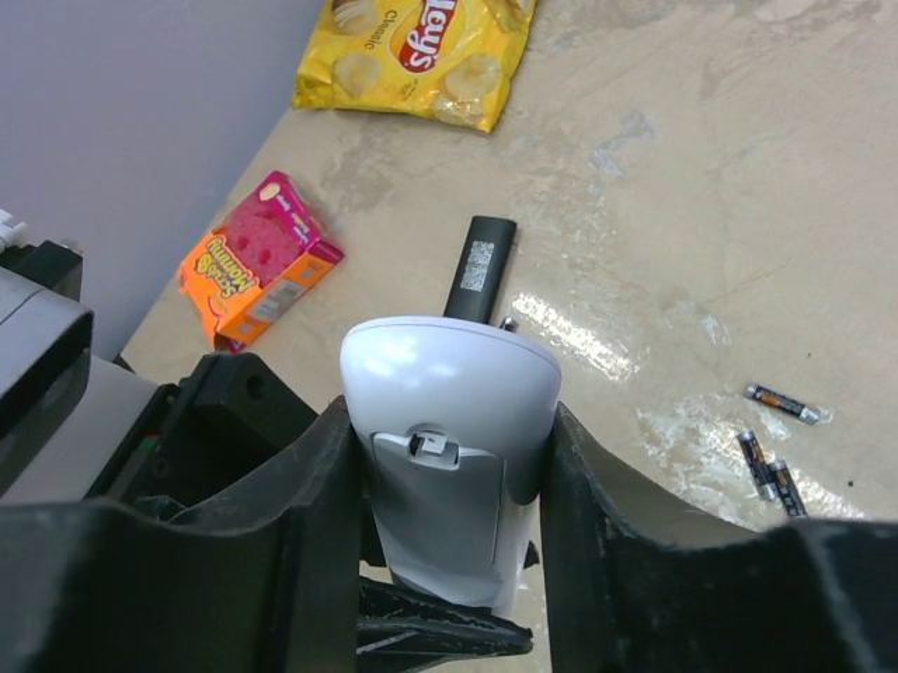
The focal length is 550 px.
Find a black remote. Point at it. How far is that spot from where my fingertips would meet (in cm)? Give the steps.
Where the fingertips would meet: at (454, 411), depth ≈ 14.9 cm
Black remote: at (491, 234), depth ≈ 44.2 cm
Forward = object depth - fingertip depth = 44.2 - 14.9 = 29.3 cm
Right of the fingertips ≈ 2.7 cm
Down from the fingertips ≈ -10.6 cm
Distance = sqrt(forward^2 + right^2 + down^2) = sqrt(29.3^2 + 2.7^2 + (-10.6)^2) = 31.3 cm
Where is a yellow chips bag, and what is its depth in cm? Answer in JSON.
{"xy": [435, 59], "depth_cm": 49.8}
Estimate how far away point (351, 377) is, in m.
0.113
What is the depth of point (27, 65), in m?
0.446
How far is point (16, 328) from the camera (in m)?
0.105
